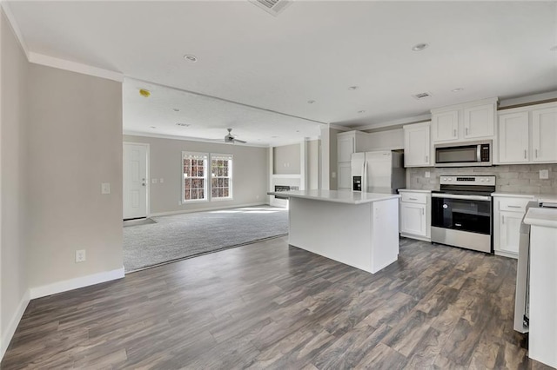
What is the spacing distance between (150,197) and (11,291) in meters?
5.57

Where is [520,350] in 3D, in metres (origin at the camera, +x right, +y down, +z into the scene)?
(1.69, 1.16, 1.70)

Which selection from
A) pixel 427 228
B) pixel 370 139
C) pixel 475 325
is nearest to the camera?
pixel 475 325

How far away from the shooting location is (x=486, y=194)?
3.75m

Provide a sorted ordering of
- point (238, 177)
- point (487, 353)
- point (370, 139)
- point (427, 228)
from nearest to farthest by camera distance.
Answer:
point (487, 353)
point (427, 228)
point (370, 139)
point (238, 177)

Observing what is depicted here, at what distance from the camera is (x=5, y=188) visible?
181 centimetres

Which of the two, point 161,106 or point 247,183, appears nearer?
point 161,106

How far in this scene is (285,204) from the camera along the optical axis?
8.99 meters

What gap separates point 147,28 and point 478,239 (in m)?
5.07

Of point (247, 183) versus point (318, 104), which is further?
point (247, 183)

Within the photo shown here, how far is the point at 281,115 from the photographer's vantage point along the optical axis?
16.4 ft

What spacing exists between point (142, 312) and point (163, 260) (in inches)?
52.5

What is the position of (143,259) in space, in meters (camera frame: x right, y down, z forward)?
(-1.96, 1.08, 3.53)

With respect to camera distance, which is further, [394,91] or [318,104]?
[318,104]

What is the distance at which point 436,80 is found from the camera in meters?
3.11

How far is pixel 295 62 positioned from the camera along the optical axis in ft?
8.74

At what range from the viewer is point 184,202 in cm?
795

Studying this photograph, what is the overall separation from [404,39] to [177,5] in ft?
6.29

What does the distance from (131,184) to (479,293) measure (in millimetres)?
7691

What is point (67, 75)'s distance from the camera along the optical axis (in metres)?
2.58

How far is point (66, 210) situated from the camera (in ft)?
8.45

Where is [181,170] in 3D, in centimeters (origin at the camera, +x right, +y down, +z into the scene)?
(-312, -46, 781)

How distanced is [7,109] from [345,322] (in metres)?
3.14
